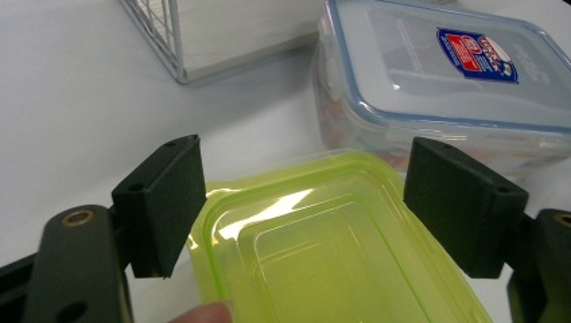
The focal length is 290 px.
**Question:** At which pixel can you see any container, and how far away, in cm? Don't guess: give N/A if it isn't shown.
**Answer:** <337, 256>, 17.8 centimetres

